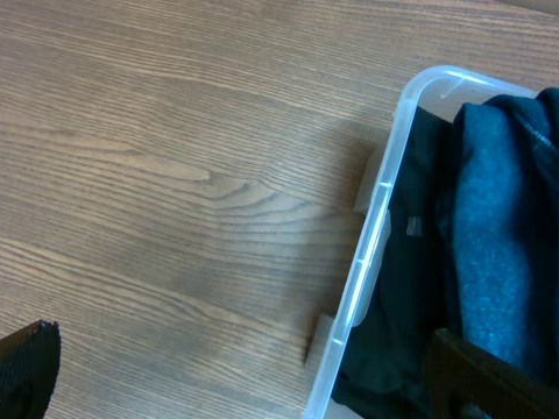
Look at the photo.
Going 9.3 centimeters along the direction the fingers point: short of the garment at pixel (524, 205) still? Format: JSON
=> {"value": true}
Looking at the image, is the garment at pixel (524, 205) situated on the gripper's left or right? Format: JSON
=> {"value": "right"}
